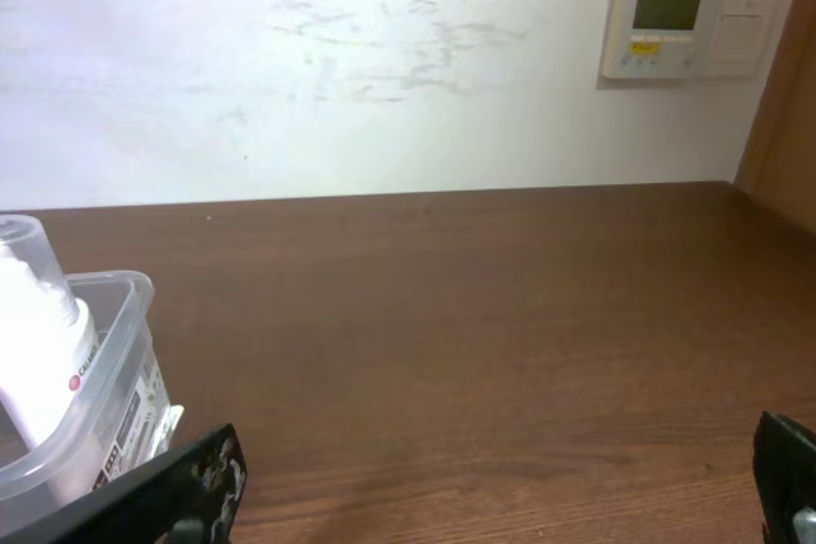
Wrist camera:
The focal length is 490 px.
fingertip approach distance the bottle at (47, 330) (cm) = 10.1
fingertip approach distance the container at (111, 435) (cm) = 8.7
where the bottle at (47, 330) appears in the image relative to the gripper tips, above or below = above
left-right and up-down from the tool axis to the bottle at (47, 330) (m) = left: 0.180, then down: 0.036
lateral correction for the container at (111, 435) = left
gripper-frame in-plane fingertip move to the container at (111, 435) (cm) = left: 15.8, then down: 8.0
